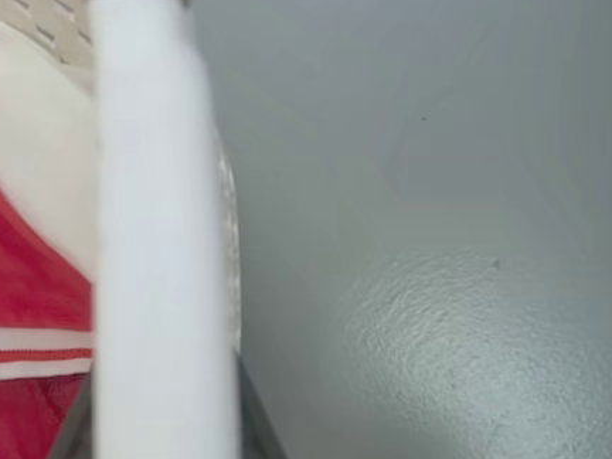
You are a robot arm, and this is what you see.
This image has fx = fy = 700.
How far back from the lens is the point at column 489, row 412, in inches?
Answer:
Somewhere near 7.6 inches.
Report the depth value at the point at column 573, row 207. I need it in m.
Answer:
Roughly 0.196 meters from the viewpoint.
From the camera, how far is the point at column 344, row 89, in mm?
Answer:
It's 205 millimeters away.
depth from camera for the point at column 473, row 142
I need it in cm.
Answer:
20.0 centimeters from the camera.
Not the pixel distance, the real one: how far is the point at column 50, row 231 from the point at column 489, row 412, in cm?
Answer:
approx 12.3 centimeters
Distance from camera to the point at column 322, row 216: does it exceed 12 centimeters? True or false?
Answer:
true
